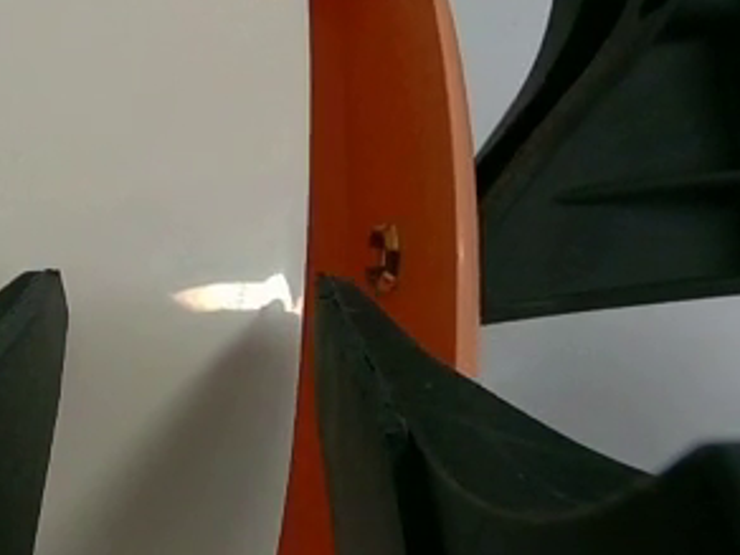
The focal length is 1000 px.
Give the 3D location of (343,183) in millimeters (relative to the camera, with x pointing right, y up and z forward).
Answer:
(-7, 22, 235)

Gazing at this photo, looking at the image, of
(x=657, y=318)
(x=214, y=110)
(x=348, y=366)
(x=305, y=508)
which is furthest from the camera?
(x=657, y=318)

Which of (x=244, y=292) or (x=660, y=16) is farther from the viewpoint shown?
(x=660, y=16)

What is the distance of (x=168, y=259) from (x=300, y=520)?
6.7 centimetres

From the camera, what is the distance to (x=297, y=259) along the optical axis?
162mm

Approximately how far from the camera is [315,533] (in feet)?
0.640

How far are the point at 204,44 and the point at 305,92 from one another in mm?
20

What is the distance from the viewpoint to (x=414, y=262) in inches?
7.87

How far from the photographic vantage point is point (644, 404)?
48.9cm

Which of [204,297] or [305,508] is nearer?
[204,297]

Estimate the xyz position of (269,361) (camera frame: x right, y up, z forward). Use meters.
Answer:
(-0.016, -0.013, 0.158)

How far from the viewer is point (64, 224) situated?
0.150m

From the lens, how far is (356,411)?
10.9cm

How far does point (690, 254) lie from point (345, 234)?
0.073 meters

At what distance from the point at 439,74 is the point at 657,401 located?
33.1 cm

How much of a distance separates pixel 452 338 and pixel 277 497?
43mm

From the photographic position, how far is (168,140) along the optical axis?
6.32 inches

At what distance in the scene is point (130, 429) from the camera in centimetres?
15.0

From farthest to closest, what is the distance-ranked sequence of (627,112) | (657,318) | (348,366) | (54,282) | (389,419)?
(657,318) → (627,112) → (54,282) → (348,366) → (389,419)

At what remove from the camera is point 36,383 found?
5.22 inches

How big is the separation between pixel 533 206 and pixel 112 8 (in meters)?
0.096

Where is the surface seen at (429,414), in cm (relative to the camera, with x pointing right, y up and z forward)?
(0.5, -1.2, 9.5)

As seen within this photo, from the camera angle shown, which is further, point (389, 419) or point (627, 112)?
point (627, 112)
